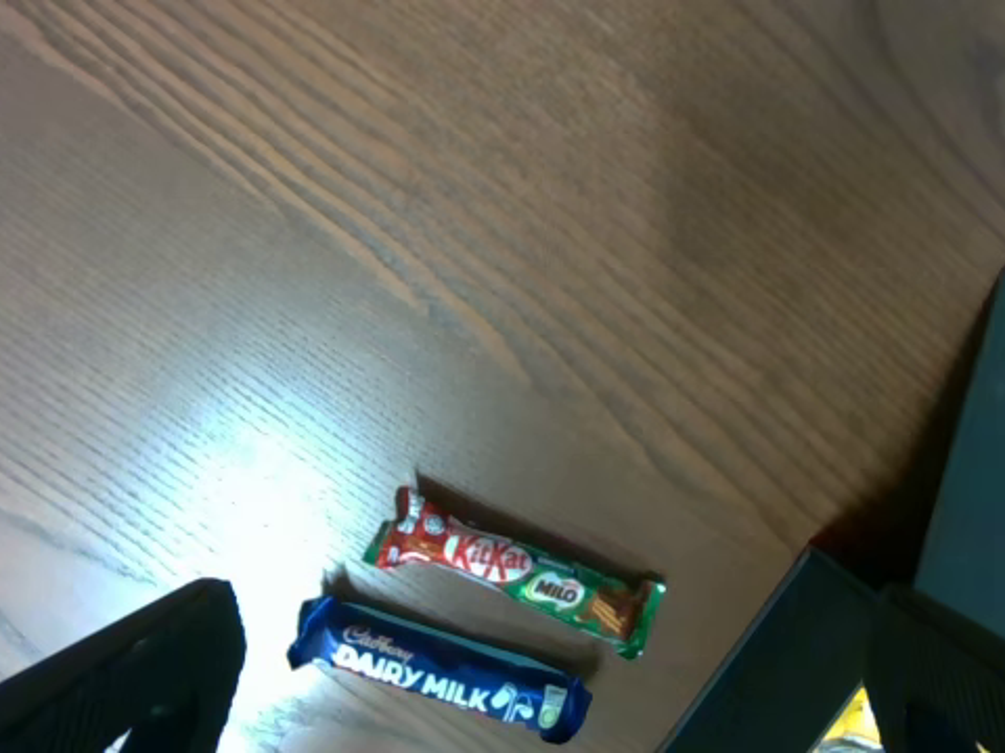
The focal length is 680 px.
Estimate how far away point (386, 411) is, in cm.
32.4
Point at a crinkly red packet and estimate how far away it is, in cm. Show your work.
Position in the image: (587, 597)
Edges: (384, 523), (650, 623)
Apparent size = sqrt((650 - 384)^2 + (623 - 523)^2) = 284 px
True size ≈ 13.6 cm
Distance from the camera = focal length * true size / apparent size = 680 * 13.6 / 284 = 32.6 cm
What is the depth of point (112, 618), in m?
0.329
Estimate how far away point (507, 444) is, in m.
0.330
